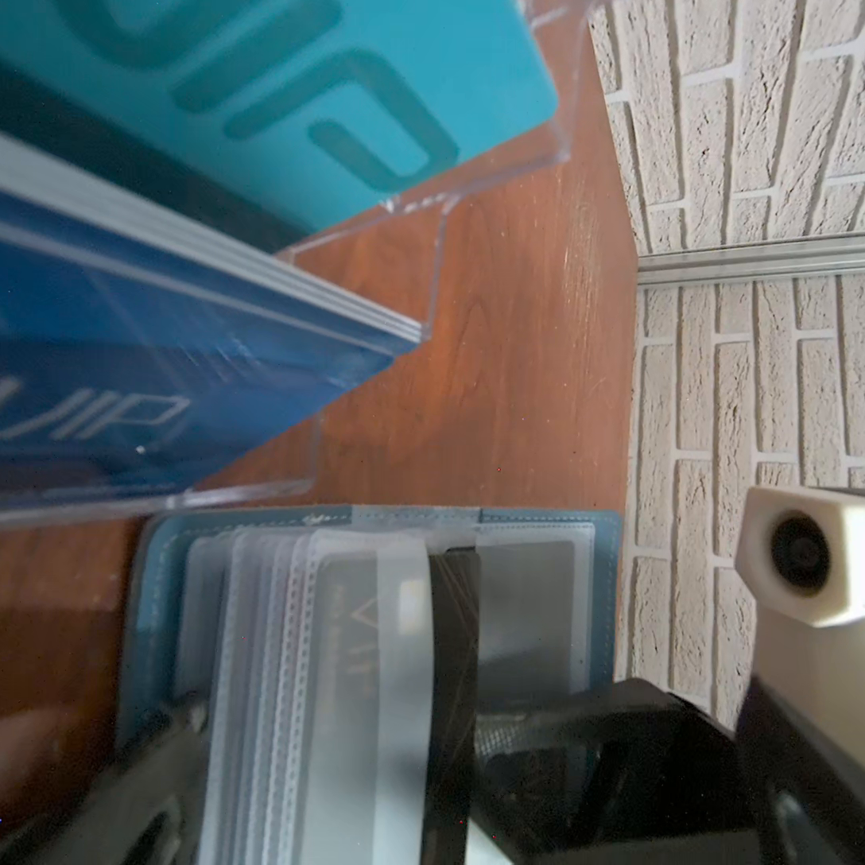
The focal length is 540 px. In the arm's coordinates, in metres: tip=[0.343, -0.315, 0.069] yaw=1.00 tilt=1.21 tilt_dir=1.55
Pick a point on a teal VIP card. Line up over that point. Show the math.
Teal VIP card: at (308, 52)
Spot straight below the gripper: (355, 693)
Error right in the image ~ -0.050 m
Error up in the image ~ 0.080 m
Image right, in the arm's axes = (cos(yaw), sin(yaw)) = (cos(1.00), sin(1.00)) = (0.540, 0.841)
Image up, in the arm's axes = (-sin(yaw), cos(yaw)) = (-0.841, 0.540)
Move = error right * image right + error up * image up = -0.050 * (0.540, 0.841) + 0.080 * (-0.841, 0.540) = (-0.094, 0.001) m
New position = tip + move = (0.343, -0.315) + (-0.094, 0.001) = (0.249, -0.314) m
Distance to move = sqrt((-0.094)**2 + 0.001**2) = 0.094 m
Lined up already (within 0.02 m)? 0.094 >= 0.02, so no
